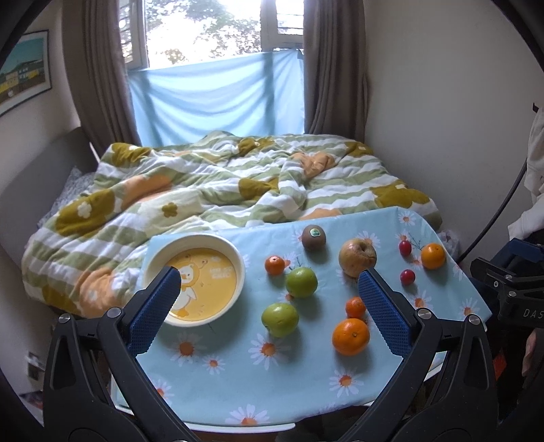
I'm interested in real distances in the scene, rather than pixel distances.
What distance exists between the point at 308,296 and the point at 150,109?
1.643m

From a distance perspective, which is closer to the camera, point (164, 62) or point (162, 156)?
point (162, 156)

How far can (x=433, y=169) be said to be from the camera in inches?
30.89

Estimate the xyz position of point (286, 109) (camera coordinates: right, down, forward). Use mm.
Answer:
(112, -856, 1453)

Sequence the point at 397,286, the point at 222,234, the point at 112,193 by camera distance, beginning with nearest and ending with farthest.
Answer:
1. the point at 397,286
2. the point at 222,234
3. the point at 112,193

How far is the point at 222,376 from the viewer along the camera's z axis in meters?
0.248

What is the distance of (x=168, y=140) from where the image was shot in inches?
56.30

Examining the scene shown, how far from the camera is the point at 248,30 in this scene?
1005 mm

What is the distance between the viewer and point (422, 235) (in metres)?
0.423

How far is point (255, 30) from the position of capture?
3.321ft

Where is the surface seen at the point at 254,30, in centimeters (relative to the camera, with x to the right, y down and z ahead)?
(-11.8, -132.4, 101.2)

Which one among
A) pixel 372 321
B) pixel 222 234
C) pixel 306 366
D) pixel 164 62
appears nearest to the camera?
pixel 306 366

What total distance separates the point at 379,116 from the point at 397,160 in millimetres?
326

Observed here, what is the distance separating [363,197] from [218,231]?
55.6 cm

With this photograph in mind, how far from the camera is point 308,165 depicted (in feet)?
3.173

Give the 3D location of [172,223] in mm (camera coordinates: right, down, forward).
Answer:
(-390, 13, 758)

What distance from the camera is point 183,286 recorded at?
360mm

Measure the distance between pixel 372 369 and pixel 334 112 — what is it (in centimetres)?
154.7

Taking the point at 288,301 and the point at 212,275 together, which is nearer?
the point at 288,301

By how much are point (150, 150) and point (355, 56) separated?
56.73 inches

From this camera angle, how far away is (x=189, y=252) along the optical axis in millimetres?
418

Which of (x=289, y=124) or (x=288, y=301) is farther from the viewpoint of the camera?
(x=289, y=124)

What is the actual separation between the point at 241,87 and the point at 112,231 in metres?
1.258
